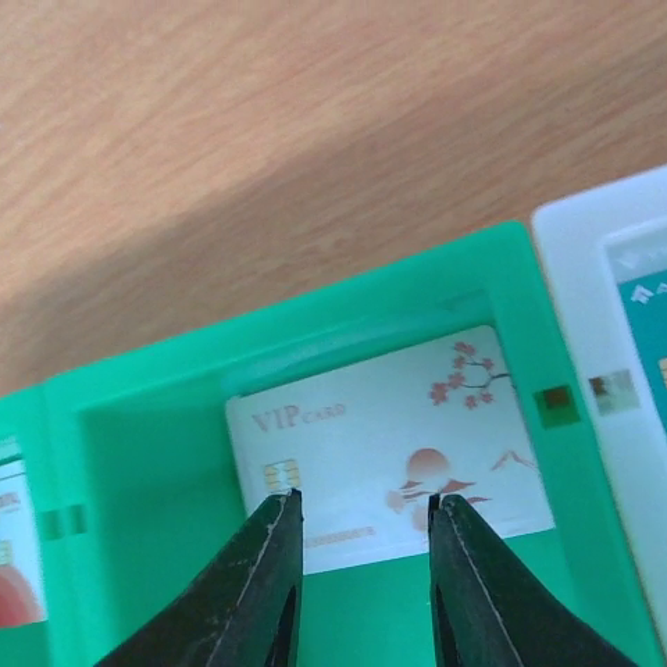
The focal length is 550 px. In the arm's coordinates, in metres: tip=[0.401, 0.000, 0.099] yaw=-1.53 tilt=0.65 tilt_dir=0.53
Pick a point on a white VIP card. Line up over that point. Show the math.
White VIP card: pixel (385, 431)
Going straight down, the gripper lands at: (442, 472)
Error right in the picture ~ -0.017 m
Error up in the picture ~ 0.011 m
Picture right, in the arm's axes = (cos(yaw), sin(yaw)) = (cos(-1.53), sin(-1.53)) = (0.041, -0.999)
Picture up, in the arm's axes = (-sin(yaw), cos(yaw)) = (0.999, 0.041)
Move = error right * picture right + error up * picture up = -0.017 * (0.041, -0.999) + 0.011 * (0.999, 0.041) = (0.010, 0.017) m
New position = tip + move = (0.401, 0.000) + (0.010, 0.017) = (0.411, 0.017) m
Length of the move = sqrt(0.010**2 + 0.017**2) = 0.01972 m
Already lined up (within 0.02 m)? 0.01972 < 0.02, so yes
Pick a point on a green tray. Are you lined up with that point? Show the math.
Green tray: pixel (122, 437)
Going straight down, the gripper lands at: (442, 472)
Error right in the picture ~ -0.074 m
Error up in the picture ~ 0.011 m
Picture right, in the arm's axes = (cos(yaw), sin(yaw)) = (cos(-1.53), sin(-1.53)) = (0.041, -0.999)
Picture up, in the arm's axes = (-sin(yaw), cos(yaw)) = (0.999, 0.041)
Move = error right * picture right + error up * picture up = -0.074 * (0.041, -0.999) + 0.011 * (0.999, 0.041) = (0.008, 0.074) m
New position = tip + move = (0.401, 0.000) + (0.008, 0.074) = (0.409, 0.074) m
Length of the move = sqrt(0.008**2 + 0.074**2) = 0.074 m
Lined up (within 0.02 m)? 0.074 >= 0.02, so no
